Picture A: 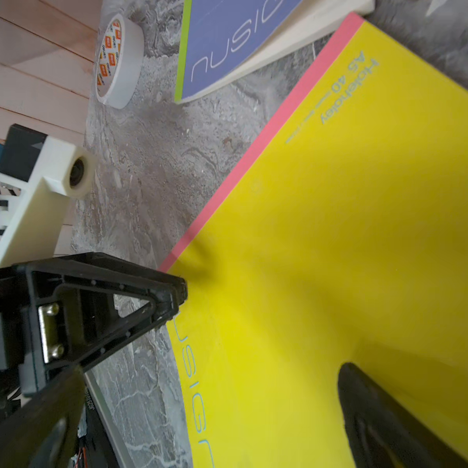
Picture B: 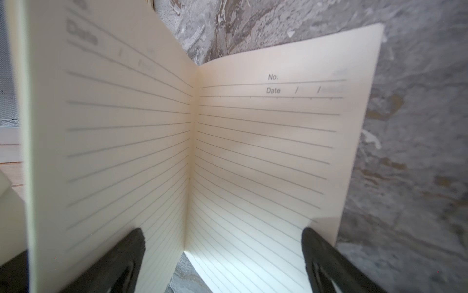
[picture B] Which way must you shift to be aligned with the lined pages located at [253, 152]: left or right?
right
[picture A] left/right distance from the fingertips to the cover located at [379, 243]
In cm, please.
right: 6.6
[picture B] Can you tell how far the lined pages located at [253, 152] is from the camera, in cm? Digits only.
12.4
